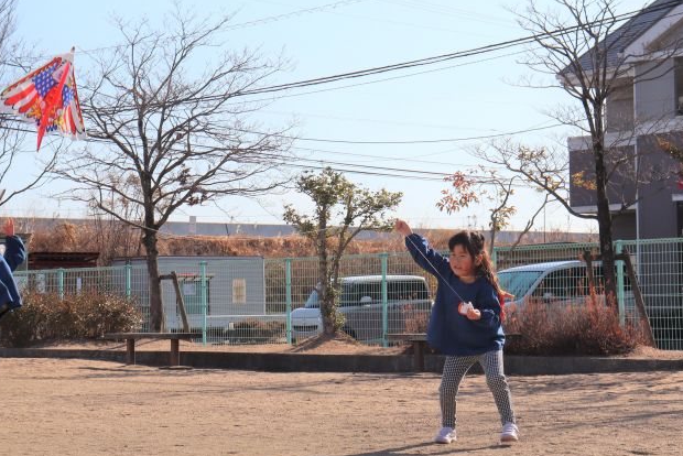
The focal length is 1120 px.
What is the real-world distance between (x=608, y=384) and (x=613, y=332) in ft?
7.48

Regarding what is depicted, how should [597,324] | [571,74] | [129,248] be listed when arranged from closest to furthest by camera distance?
[597,324] → [571,74] → [129,248]

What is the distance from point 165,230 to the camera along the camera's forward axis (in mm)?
47595

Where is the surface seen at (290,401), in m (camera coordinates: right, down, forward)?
(-0.50, 1.70, 10.93)

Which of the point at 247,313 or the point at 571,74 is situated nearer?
the point at 247,313

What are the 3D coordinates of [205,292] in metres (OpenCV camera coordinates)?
(-2.34, 1.11, 19.15)

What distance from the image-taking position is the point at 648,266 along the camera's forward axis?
15.2 metres

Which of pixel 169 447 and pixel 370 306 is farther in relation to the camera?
pixel 370 306

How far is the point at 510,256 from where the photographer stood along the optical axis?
645 inches

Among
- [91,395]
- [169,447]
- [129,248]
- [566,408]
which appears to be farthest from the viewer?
[129,248]

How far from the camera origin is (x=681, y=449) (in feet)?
23.6

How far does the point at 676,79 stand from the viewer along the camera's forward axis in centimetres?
2563

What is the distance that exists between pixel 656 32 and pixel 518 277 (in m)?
9.85

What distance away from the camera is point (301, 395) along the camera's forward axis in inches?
453

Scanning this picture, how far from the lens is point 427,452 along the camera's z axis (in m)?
7.28

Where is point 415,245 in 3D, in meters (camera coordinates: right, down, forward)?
(0.52, 0.12, 7.94)

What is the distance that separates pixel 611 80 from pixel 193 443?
9.86m

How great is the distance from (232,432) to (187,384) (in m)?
4.72

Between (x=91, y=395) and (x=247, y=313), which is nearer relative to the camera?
(x=91, y=395)

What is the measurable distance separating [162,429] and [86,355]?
980 centimetres

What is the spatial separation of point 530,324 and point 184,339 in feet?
22.6

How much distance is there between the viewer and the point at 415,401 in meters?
10.7

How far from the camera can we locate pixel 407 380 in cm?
1320
